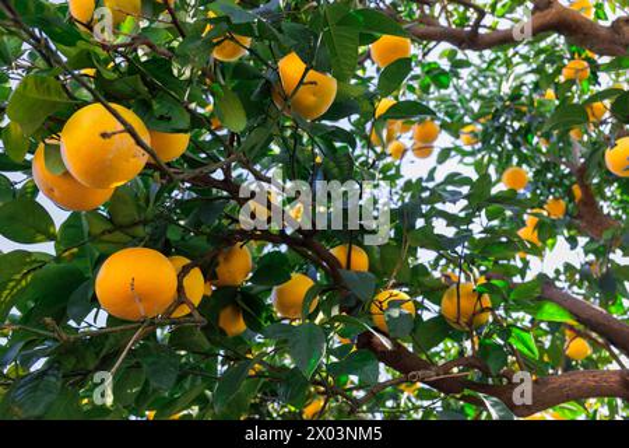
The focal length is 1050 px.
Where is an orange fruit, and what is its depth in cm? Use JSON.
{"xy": [102, 147], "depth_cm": 89.4}
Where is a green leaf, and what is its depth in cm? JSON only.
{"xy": [35, 101], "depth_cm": 90.0}
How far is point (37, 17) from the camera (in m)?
0.915
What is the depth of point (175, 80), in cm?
98.2
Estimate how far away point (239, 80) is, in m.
1.084
